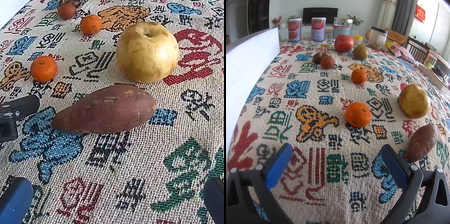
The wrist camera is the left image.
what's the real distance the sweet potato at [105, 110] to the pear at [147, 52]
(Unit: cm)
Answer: About 6.7 centimeters, straight-line.
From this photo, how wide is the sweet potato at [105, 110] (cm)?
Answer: roughly 3.7 centimeters
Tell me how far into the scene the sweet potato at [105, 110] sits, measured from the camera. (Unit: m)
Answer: 0.164 meters, roughly.
